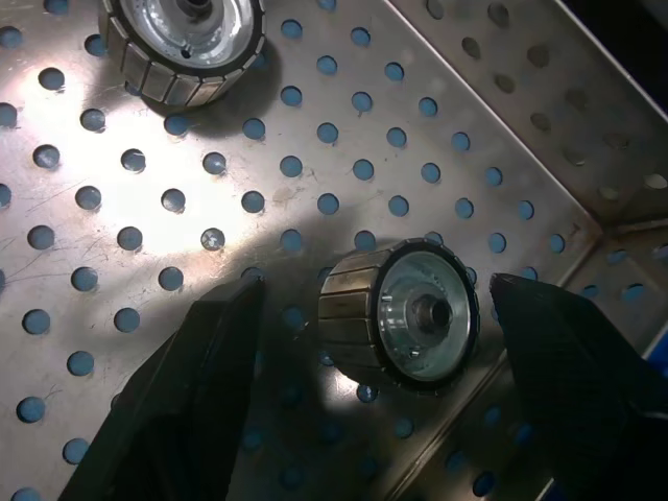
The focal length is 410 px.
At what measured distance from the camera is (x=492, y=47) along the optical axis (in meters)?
0.123

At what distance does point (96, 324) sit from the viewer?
0.101m

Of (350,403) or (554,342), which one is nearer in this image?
(554,342)

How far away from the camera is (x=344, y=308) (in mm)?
101

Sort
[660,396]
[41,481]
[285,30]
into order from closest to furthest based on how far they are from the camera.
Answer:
1. [660,396]
2. [41,481]
3. [285,30]

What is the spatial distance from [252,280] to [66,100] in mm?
67

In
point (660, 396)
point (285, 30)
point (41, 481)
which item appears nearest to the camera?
point (660, 396)

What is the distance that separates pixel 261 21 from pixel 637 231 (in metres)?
0.136

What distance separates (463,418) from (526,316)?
49 mm

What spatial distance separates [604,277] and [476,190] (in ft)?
0.173

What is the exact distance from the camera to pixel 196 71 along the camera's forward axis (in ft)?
0.321

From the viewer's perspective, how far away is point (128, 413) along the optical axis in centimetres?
6.1

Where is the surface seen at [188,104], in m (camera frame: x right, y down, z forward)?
(-0.039, -0.040, 0.109)

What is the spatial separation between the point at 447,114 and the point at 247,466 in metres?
0.120

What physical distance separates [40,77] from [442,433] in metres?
0.147

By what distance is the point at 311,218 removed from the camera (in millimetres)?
118

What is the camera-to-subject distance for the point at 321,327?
0.113 meters

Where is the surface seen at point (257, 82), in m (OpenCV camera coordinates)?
(-0.022, -0.050, 0.118)

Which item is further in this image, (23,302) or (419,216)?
(419,216)

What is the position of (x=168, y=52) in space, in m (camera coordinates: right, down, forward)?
(-0.039, -0.047, 0.095)

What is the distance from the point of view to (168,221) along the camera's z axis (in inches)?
4.23

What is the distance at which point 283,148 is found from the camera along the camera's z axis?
0.387 feet

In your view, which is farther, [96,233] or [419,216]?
[419,216]
